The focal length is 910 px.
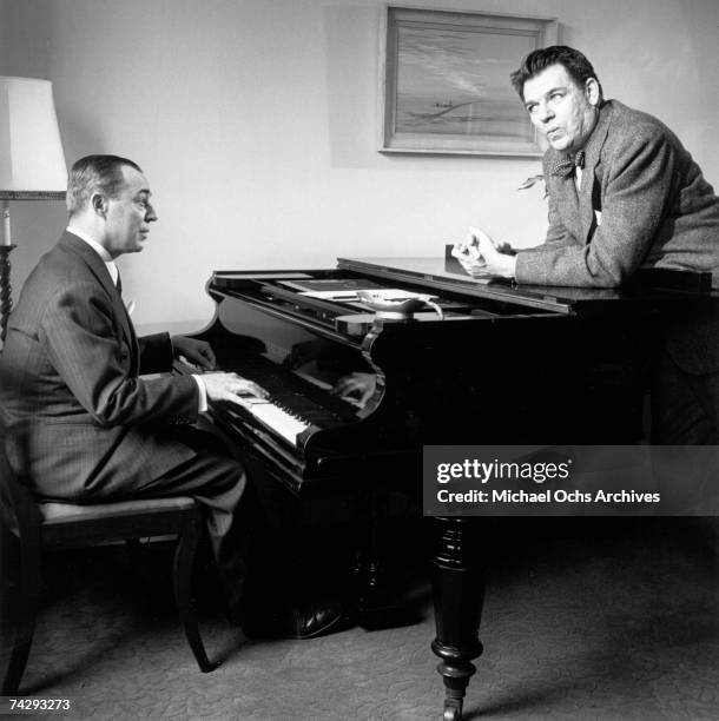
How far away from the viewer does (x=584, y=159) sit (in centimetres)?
258

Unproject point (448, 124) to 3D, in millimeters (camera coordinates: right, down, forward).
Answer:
(370, -982, 3777)

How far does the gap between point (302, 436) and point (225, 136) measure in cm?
181

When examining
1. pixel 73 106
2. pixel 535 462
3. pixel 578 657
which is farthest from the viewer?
pixel 73 106

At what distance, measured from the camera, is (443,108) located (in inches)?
148

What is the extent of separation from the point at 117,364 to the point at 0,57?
149 cm

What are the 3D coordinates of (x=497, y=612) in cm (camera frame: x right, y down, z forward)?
(44, 80, 288)

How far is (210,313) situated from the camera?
143 inches

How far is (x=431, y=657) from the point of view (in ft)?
8.48

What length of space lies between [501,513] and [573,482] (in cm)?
26

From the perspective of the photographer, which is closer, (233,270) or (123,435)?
(123,435)

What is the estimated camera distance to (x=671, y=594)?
2994mm

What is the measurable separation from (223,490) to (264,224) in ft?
4.89

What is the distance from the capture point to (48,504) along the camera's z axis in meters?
2.30

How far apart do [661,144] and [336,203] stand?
1.62 meters

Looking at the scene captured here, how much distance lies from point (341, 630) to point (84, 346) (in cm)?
118

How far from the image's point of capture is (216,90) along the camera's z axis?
3.46m

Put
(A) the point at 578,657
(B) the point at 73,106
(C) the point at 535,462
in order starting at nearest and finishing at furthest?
(C) the point at 535,462, (A) the point at 578,657, (B) the point at 73,106

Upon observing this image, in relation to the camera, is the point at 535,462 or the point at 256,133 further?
the point at 256,133

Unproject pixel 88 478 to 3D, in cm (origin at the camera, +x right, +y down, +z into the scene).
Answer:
(-68, 30, 229)

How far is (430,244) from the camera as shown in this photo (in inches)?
154

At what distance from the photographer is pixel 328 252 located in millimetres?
3744

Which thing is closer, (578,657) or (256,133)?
(578,657)
